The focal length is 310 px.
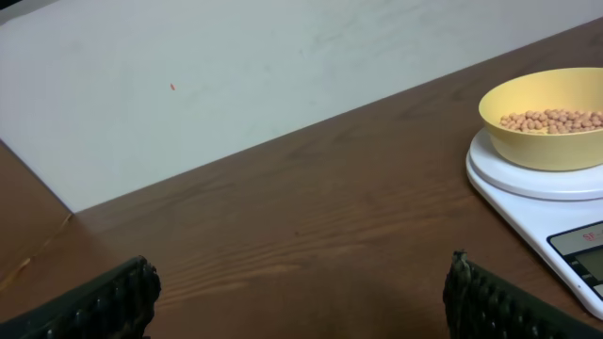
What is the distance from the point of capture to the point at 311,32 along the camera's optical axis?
1.757 ft

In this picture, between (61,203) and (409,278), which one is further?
(61,203)

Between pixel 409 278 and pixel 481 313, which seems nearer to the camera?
pixel 481 313

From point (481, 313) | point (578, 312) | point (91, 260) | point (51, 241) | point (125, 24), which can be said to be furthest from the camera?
point (51, 241)

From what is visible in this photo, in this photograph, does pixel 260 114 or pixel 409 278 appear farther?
pixel 260 114

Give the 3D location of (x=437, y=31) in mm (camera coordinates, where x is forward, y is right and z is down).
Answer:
(554, 244, -253)

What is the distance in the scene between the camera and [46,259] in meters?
0.528

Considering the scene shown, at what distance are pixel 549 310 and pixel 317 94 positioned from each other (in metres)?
0.554

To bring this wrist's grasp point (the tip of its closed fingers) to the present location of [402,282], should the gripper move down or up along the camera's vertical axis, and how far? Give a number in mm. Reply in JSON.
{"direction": "down", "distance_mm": 64}

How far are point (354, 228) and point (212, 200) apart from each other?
26.2 centimetres

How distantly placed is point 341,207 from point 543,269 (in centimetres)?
20.0

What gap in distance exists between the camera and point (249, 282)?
12.74 inches

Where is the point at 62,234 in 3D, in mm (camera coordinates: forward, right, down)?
(593, -473, 125)

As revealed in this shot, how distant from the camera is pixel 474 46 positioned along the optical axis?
573mm

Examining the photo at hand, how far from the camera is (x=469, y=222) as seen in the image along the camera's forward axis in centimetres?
29.1

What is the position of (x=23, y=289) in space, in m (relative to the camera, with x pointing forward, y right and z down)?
(0.469, -0.434, 0.185)

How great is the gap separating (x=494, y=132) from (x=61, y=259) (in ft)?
2.131

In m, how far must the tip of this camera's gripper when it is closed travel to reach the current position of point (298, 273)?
0.228

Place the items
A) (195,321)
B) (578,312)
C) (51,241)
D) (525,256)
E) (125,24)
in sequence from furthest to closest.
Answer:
(51,241)
(125,24)
(195,321)
(525,256)
(578,312)

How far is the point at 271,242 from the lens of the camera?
1.195ft

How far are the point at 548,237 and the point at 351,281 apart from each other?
15.9cm

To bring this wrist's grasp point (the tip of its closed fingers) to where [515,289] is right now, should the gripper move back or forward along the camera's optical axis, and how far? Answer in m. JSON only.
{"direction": "back", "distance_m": 0.022}

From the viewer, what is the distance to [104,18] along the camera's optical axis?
498 mm

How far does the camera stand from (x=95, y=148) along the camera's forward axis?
23.69 inches

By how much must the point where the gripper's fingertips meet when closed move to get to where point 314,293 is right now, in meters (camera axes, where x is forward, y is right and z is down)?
(0.190, 0.011, 0.081)

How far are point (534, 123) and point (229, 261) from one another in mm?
353

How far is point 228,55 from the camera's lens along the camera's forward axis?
1.777 feet
